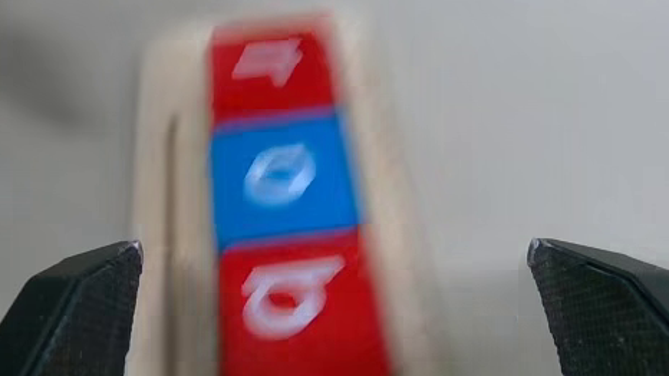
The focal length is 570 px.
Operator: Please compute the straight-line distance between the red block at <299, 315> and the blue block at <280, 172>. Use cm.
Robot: Just about 3.3 centimetres.
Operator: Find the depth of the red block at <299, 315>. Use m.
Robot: Looks like 0.109 metres.
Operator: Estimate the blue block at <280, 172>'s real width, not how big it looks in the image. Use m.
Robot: Looks like 0.030 metres.
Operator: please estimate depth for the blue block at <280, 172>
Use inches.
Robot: 5.0 inches.
